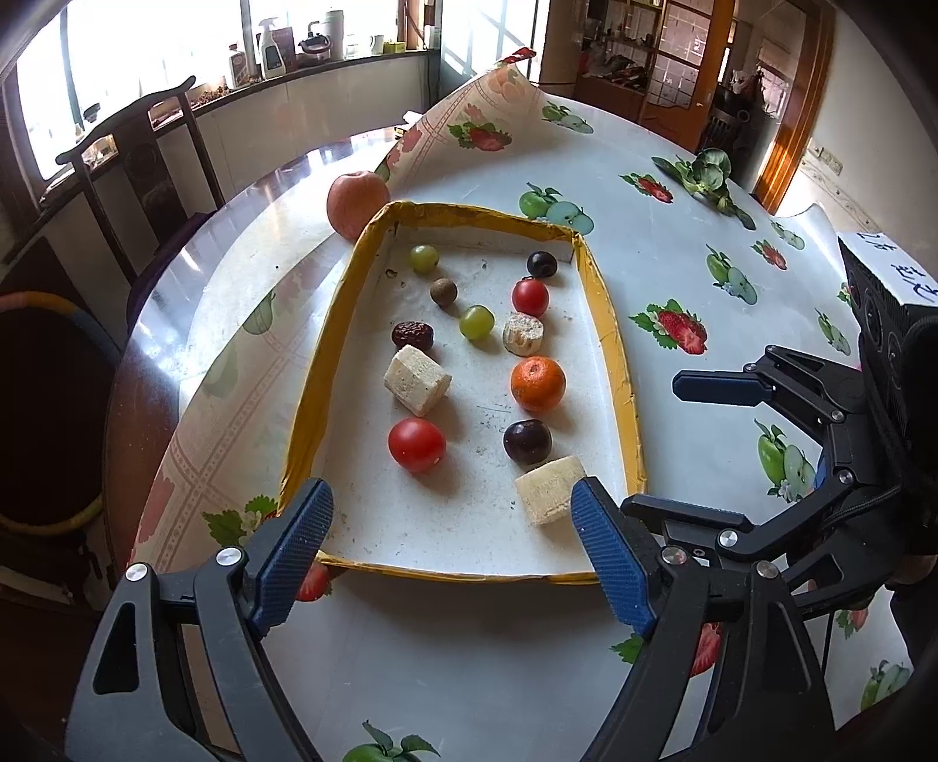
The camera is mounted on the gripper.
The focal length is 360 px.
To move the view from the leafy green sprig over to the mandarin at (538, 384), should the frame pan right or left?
left

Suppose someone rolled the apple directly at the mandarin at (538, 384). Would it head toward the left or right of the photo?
right

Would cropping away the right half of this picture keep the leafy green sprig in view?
no

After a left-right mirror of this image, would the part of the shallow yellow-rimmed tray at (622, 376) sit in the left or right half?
left

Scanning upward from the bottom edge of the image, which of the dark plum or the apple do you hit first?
the dark plum

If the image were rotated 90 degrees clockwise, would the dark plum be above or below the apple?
below

